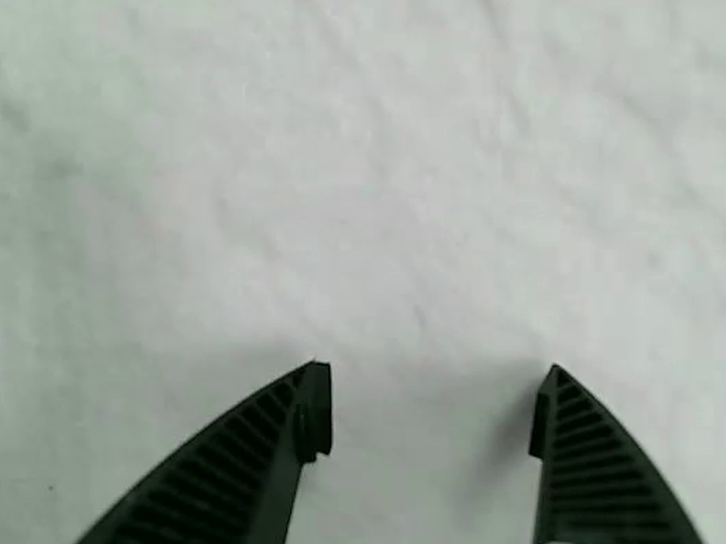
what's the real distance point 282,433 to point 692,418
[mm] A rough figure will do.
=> 85 mm
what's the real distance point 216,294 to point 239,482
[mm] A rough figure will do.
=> 61 mm
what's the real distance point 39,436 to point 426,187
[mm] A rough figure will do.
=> 113 mm
